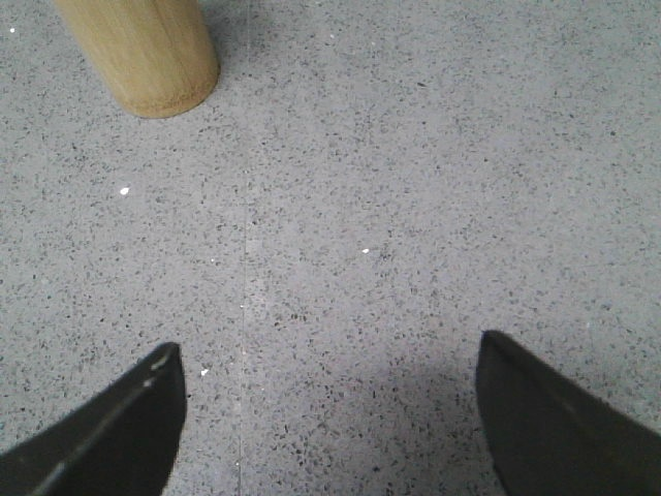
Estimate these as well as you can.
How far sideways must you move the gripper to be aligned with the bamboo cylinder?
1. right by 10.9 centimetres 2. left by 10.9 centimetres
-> 2
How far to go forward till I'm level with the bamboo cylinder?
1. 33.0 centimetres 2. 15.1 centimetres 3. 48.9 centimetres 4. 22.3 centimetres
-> 4
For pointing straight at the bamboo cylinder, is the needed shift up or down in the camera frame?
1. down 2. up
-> 2
